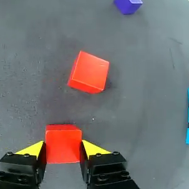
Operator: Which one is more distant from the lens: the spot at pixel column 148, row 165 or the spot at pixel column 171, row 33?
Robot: spot at pixel column 171, row 33
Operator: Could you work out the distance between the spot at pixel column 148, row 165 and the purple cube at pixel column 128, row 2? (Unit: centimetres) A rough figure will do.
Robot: 24
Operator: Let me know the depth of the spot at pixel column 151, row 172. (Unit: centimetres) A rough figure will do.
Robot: 16
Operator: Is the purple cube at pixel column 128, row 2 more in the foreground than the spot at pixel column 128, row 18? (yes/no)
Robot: yes
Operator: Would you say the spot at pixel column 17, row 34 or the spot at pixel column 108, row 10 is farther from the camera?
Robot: spot at pixel column 108, row 10
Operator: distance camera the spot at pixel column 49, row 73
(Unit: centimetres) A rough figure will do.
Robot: 13
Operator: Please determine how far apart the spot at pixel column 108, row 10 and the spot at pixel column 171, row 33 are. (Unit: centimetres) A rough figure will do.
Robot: 15
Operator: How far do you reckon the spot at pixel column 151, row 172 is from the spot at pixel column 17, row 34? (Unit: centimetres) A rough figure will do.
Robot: 26
